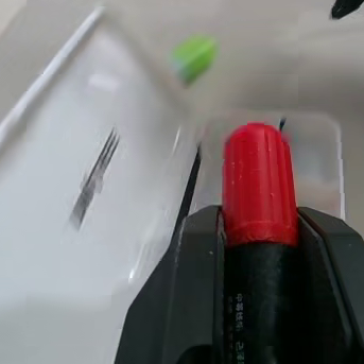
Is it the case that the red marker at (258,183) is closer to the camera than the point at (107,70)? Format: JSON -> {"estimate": true}
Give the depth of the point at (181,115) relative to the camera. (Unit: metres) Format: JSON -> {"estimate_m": 0.260}
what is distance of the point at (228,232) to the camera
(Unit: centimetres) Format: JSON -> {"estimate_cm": 8.9}
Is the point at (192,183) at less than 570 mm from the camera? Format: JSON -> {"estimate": true}
